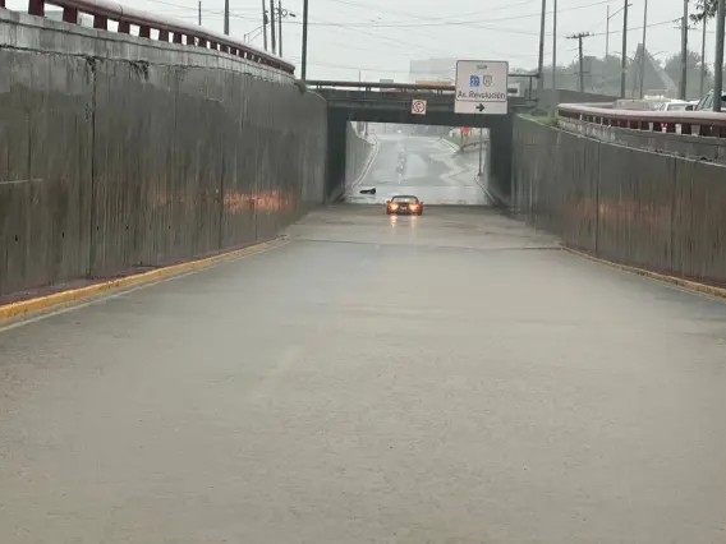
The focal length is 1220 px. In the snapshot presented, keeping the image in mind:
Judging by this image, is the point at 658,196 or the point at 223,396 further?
the point at 658,196

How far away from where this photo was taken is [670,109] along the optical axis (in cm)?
4908

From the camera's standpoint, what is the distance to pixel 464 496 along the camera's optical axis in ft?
21.1

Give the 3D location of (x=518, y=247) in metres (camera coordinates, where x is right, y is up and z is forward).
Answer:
(5.23, 0.84, 40.99)

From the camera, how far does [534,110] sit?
6974 centimetres

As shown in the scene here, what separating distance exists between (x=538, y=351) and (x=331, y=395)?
10.8 feet

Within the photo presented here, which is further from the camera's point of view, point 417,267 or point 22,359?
point 417,267

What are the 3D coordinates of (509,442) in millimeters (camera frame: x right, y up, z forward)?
(931, -1085, 7749)

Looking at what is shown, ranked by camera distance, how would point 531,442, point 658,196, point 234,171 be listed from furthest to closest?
point 234,171, point 658,196, point 531,442

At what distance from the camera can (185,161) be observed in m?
22.5

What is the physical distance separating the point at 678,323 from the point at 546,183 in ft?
110

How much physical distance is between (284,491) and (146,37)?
15.2 meters

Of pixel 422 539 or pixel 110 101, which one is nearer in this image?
pixel 422 539

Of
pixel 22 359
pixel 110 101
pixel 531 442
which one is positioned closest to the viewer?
pixel 531 442

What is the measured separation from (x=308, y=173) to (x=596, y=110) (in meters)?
15.1

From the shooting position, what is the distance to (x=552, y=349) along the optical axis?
12084mm

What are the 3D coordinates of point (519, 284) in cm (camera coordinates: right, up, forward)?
(276, -21, 2145)

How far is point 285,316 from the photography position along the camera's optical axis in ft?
47.0

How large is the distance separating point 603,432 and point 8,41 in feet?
27.5

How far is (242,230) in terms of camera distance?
30.3m

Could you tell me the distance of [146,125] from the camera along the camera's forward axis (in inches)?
761

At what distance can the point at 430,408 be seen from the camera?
29.0 ft

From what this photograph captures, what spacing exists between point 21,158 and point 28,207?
22.3 inches
